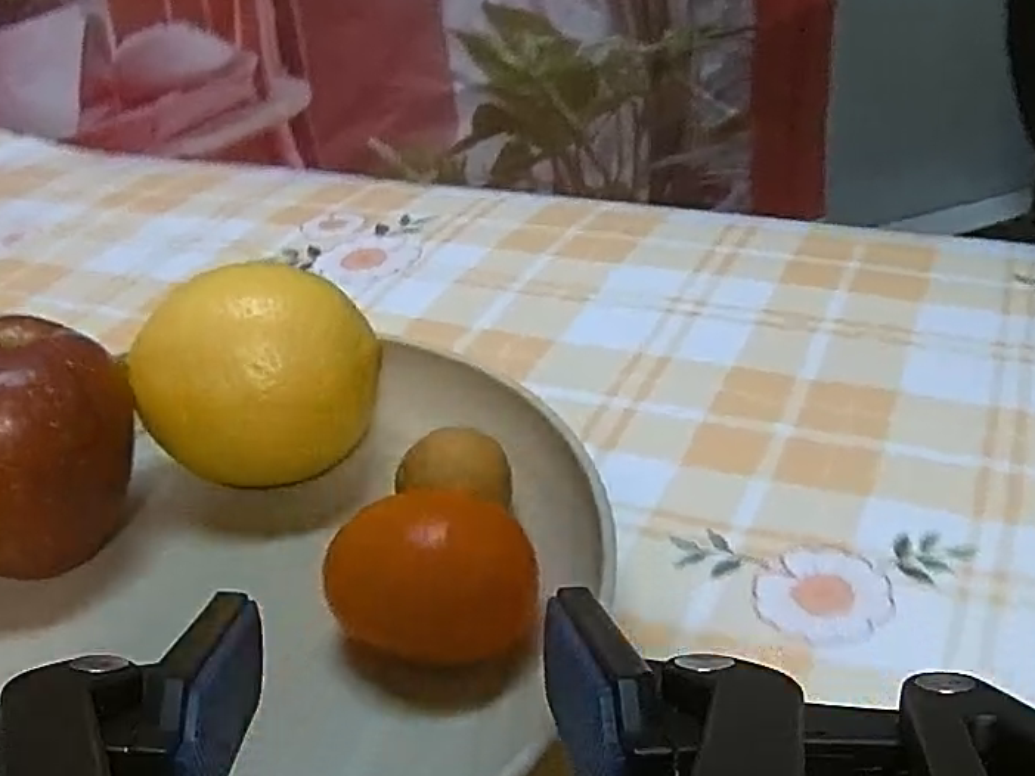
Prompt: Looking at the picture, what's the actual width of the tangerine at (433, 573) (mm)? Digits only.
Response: 43

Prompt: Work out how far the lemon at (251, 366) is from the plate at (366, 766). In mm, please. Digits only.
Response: 97

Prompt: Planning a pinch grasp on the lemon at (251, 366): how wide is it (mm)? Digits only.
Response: 60

